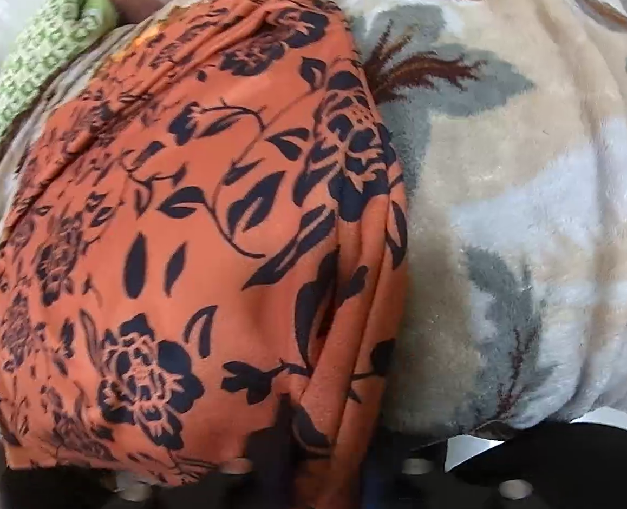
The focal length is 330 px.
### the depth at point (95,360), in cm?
14.7 centimeters

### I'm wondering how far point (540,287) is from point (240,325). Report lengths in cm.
10.9 centimeters

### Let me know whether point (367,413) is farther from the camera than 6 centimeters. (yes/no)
yes

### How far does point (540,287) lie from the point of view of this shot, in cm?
9.5 centimeters

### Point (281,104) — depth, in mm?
152 millimeters

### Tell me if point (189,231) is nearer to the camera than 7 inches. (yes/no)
yes

